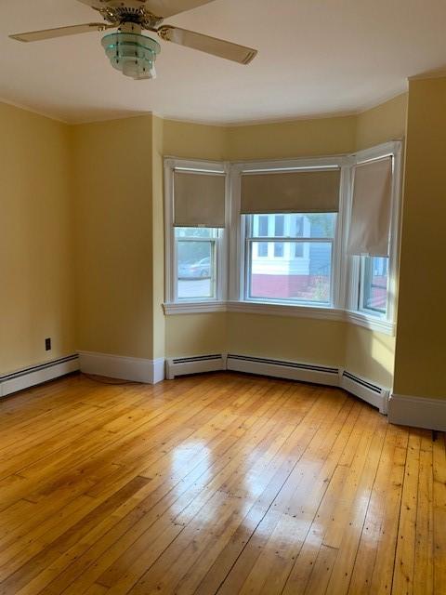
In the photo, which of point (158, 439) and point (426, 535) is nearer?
point (426, 535)

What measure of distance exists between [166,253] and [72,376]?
162 centimetres

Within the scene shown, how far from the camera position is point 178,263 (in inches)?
180

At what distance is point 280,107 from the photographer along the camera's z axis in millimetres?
3975

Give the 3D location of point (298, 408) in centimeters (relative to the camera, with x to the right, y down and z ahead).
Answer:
(65, 95, 382)

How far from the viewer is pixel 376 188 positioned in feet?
12.4

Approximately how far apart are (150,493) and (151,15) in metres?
2.40

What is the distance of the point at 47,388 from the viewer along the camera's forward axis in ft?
14.0

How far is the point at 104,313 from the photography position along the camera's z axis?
15.1 ft

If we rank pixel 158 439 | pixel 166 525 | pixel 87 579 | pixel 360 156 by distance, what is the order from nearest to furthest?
1. pixel 87 579
2. pixel 166 525
3. pixel 158 439
4. pixel 360 156

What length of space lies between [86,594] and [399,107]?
12.4 feet

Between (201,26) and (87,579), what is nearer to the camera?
(87,579)

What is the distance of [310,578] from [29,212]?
3.73 metres

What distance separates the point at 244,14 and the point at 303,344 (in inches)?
119

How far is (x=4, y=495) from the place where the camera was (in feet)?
8.05

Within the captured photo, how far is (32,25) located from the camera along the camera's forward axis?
99.2 inches

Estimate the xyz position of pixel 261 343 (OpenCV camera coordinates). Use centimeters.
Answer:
(41, 49, 473)

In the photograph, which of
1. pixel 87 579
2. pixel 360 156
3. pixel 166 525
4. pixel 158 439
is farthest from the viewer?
pixel 360 156

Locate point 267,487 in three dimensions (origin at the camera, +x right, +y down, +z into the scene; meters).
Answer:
(0.25, 1.09, 2.58)

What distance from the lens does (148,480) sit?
2631 mm

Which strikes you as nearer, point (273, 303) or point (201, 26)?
point (201, 26)

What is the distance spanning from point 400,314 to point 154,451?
6.79 feet

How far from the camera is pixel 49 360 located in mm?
4480
